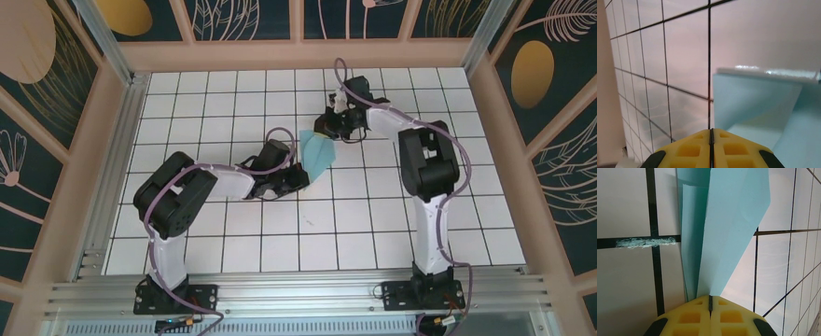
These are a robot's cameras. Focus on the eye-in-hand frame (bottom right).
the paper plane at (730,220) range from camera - 0.09 m
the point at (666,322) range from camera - 0.06 m
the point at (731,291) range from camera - 0.12 m
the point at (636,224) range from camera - 0.06 m
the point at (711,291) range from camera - 0.10 m
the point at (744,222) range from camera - 0.11 m
